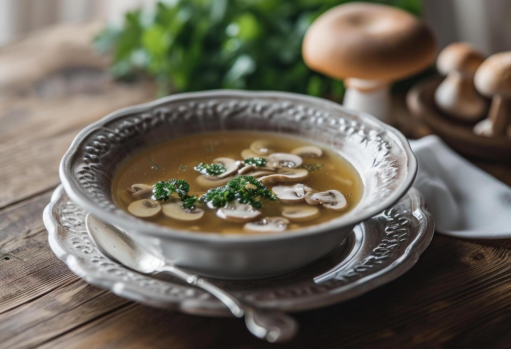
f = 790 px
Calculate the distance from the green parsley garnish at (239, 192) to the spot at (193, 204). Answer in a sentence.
The real-world distance between the green parsley garnish at (239, 192) and the spot at (193, 204) is approximately 3.0 cm.

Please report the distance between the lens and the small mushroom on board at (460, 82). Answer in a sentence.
The range from the camera to the small mushroom on board at (460, 82) is 73.6 cm.

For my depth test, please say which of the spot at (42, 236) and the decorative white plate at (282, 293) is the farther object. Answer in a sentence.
Of the spot at (42, 236) and the decorative white plate at (282, 293), the more distant from the viewpoint is the spot at (42, 236).

